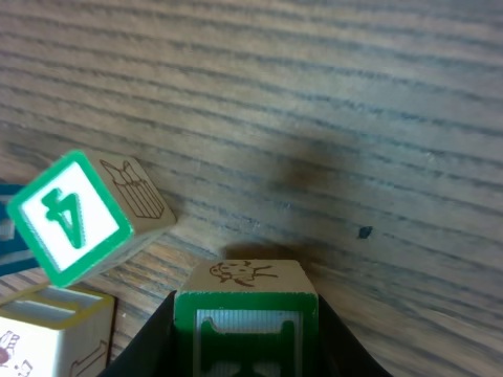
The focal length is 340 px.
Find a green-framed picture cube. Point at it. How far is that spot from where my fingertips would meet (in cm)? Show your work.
Where the fingertips would meet: pixel (256, 311), depth ≈ 9.5 cm
Green-framed picture cube: pixel (90, 213), depth ≈ 9.2 cm
Ahead = object depth - fingertip depth = 9.2 - 9.5 = -0.3 cm
Right of the fingertips ≈ -4.5 cm
Down from the fingertips ≈ -2.8 cm
Distance = sqrt(ahead^2 + right^2 + down^2) = sqrt((-0.3)^2 + (-4.5)^2 + (-2.8)^2) = 5.3 cm
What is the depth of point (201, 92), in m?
0.119
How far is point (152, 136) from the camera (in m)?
0.122
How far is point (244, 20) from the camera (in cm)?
11.7
